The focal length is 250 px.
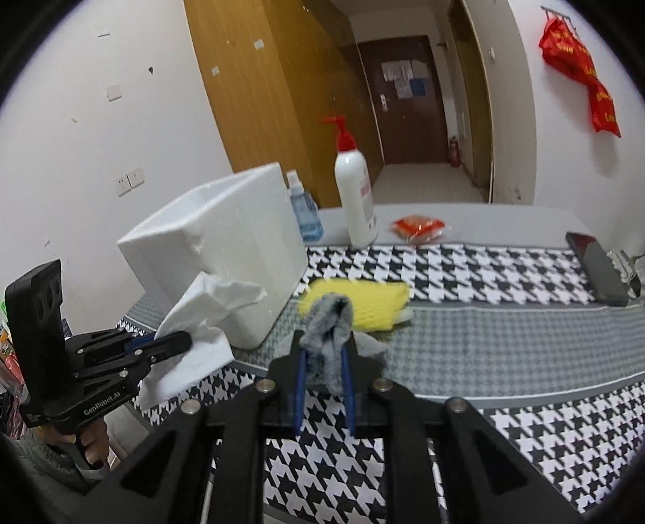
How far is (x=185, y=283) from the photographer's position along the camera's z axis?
0.707 ft

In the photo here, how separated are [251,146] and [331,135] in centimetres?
61.0

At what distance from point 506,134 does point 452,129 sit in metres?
2.151

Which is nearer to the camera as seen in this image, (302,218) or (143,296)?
(302,218)

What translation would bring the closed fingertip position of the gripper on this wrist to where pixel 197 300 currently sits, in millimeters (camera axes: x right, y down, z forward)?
(-93, -17, 36)

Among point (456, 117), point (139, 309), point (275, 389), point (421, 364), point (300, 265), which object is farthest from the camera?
point (456, 117)

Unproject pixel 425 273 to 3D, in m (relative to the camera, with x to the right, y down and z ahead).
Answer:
(0.131, -0.001, 0.298)

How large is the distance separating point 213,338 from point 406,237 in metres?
0.300

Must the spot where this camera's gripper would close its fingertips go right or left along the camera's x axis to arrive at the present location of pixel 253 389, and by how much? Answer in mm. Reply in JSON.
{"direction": "left", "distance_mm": 24}

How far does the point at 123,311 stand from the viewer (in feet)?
2.948

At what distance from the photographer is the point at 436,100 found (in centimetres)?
254.4

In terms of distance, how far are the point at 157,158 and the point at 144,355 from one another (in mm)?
1327

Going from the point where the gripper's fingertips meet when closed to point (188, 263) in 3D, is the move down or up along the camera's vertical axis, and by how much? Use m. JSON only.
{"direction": "up", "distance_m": 0.046}

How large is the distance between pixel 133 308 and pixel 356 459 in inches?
20.55

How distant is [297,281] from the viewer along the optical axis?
1.113 ft

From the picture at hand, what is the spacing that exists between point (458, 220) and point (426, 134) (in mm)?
3452

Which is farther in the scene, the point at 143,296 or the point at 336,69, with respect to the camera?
the point at 336,69

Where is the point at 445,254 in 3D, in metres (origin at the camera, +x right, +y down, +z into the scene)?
(0.171, -0.027, 0.314)

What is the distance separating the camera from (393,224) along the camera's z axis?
391 millimetres

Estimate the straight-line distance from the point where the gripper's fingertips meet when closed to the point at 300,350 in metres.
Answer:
0.028

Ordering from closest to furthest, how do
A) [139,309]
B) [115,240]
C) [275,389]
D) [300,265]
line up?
[275,389], [300,265], [139,309], [115,240]

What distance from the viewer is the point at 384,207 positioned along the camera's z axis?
47.3 cm

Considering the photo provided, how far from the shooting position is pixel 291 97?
1.110 metres

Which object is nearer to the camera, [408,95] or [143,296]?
[143,296]

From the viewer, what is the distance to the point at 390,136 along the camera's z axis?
10.369 feet

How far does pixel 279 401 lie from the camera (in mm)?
73

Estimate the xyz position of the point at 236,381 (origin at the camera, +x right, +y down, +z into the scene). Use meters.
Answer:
(-0.092, 0.114, 0.234)
